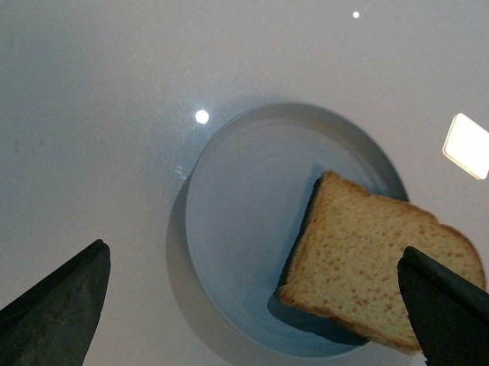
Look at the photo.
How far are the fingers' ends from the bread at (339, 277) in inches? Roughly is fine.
7

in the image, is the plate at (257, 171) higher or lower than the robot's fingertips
higher

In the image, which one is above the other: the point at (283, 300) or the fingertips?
the fingertips

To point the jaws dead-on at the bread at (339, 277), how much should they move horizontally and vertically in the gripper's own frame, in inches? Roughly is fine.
3 right / 5 down

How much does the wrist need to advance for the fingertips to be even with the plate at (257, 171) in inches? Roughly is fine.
7

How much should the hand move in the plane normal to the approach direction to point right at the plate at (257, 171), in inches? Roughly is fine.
1 right / 3 down

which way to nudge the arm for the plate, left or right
right

